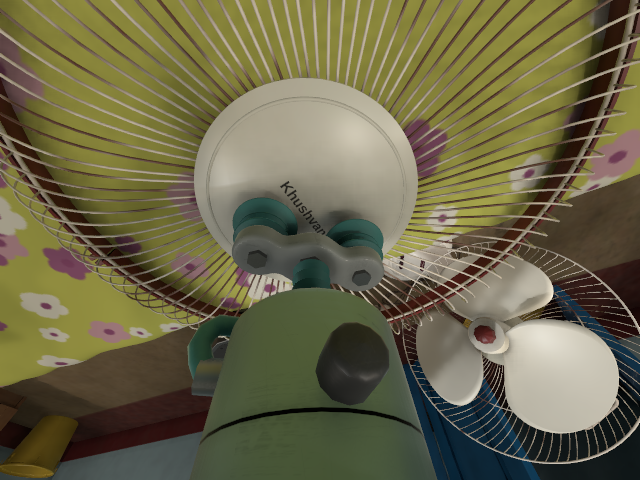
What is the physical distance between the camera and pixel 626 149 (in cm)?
21.7

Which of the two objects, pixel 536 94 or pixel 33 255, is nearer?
pixel 536 94

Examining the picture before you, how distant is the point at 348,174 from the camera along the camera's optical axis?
13.1 cm

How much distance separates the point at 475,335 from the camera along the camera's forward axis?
1.777ft

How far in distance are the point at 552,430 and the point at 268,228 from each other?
67.2 cm

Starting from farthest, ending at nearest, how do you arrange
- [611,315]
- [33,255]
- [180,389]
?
[180,389] > [611,315] > [33,255]

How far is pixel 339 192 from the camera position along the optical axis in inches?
5.34

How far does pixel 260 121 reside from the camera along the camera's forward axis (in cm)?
11.8

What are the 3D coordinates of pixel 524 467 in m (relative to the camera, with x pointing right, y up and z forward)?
(0.614, -0.683, 0.755)

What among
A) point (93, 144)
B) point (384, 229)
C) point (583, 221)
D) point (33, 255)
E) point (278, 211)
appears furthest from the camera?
point (583, 221)

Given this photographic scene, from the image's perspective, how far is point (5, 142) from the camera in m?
0.181

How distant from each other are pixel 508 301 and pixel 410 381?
3.342 ft

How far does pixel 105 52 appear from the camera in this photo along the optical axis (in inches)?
6.66

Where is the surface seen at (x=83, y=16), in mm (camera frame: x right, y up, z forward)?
(-149, 141, 159)

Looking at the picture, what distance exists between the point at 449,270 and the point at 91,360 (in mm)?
1763

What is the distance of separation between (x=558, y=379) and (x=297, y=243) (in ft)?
2.061

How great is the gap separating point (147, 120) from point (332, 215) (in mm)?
166

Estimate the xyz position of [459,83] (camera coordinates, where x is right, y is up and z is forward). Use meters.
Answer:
(0.103, 0.116, 0.186)

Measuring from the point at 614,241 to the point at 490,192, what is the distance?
120.6 centimetres

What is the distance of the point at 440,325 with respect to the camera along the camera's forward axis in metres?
0.660

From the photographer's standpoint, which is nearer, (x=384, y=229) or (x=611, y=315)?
(x=384, y=229)

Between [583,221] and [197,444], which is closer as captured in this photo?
[583,221]

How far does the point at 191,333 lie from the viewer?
1213 mm
